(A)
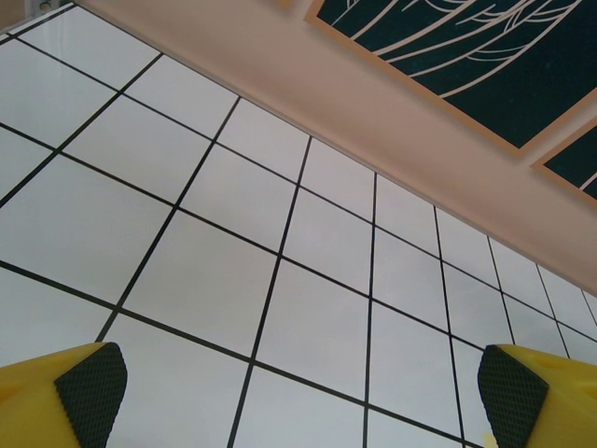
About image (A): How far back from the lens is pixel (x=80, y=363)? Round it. 3 in
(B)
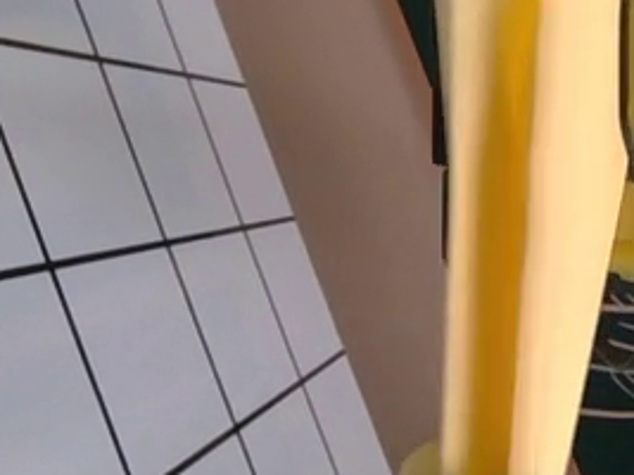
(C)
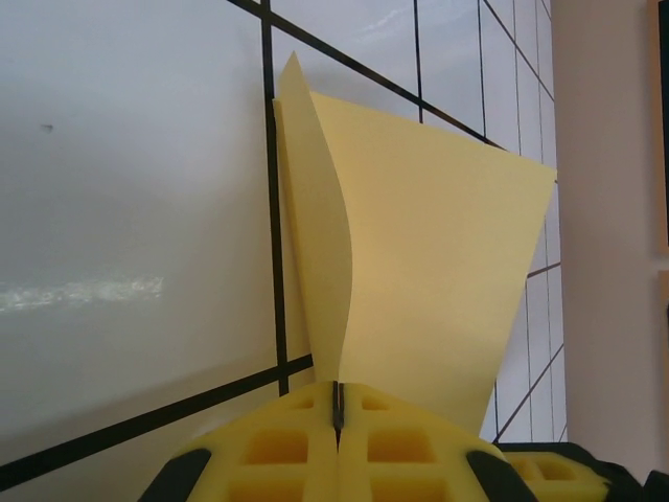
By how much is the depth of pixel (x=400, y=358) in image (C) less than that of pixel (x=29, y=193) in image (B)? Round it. 10 in
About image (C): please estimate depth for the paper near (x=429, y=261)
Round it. 6 in
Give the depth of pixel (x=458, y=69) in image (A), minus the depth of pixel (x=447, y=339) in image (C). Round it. 11 in
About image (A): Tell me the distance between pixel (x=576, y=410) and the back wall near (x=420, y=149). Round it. 19 in
